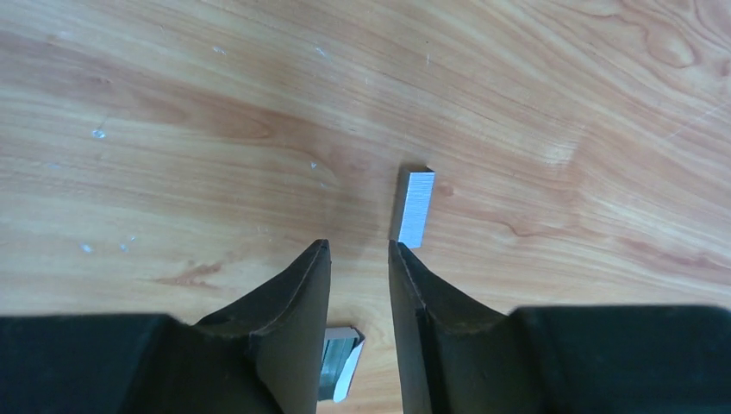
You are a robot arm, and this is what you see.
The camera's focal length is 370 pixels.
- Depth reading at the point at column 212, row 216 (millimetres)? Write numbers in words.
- one hundred thirty-five millimetres
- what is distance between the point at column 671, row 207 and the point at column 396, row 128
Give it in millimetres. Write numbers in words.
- two hundred seventeen millimetres
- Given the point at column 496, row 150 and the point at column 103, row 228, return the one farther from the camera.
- the point at column 496, row 150
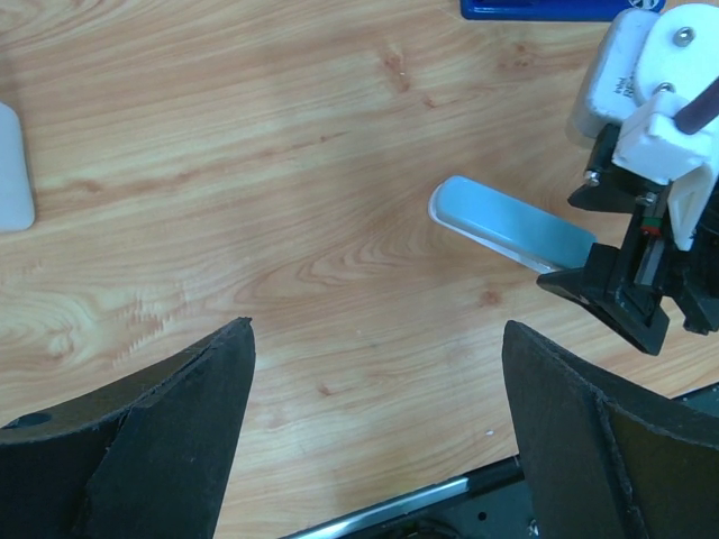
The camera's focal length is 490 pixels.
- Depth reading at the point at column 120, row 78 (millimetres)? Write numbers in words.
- three hundred ten millimetres
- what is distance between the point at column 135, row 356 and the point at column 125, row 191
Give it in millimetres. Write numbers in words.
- one hundred five millimetres
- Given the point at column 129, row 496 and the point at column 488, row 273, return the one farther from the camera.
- the point at column 488, row 273
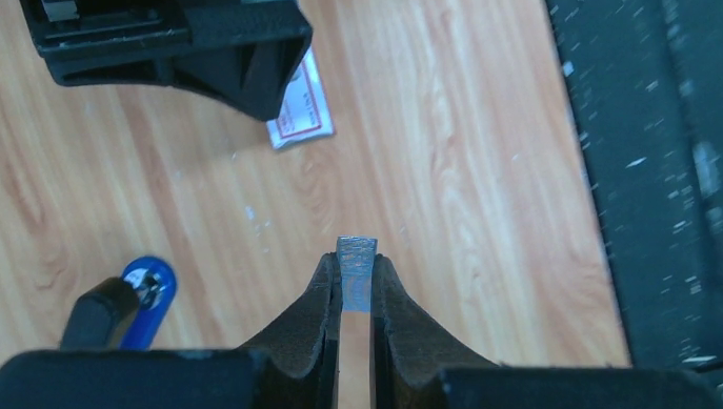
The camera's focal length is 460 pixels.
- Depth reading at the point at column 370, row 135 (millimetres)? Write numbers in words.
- two hundred eighty-nine millimetres
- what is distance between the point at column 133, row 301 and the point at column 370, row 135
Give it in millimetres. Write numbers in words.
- one hundred seventy-four millimetres
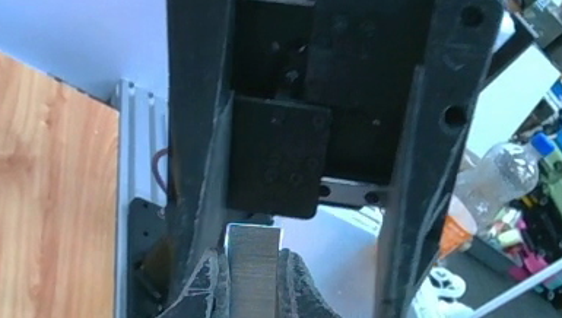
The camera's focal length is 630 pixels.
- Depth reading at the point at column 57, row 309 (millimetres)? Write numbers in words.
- five hundred fifteen millimetres
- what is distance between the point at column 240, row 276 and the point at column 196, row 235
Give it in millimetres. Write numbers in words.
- fifty-seven millimetres
